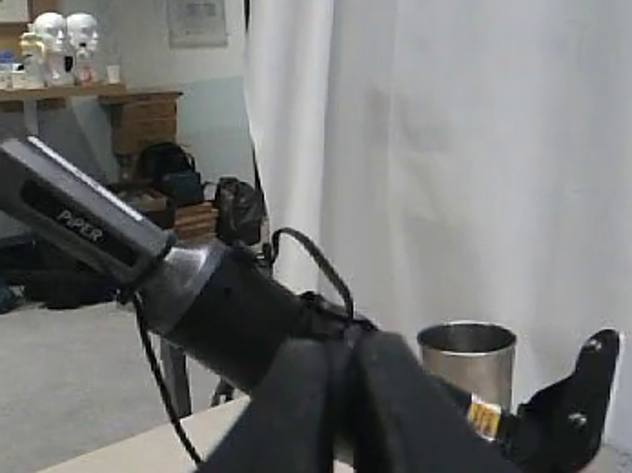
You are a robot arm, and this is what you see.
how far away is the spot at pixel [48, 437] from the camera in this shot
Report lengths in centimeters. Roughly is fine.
Somewhere near 286 centimeters.
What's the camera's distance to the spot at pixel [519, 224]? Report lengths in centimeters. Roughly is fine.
Close to 87 centimeters.
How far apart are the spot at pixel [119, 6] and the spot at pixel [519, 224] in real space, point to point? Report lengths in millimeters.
Close to 4009 millimeters.
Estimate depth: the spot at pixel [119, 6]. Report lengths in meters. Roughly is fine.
4.52 meters from the camera.
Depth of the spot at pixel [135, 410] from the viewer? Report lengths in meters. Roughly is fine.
Roughly 3.05 meters.
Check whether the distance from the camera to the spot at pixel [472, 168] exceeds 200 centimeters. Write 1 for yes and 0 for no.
0
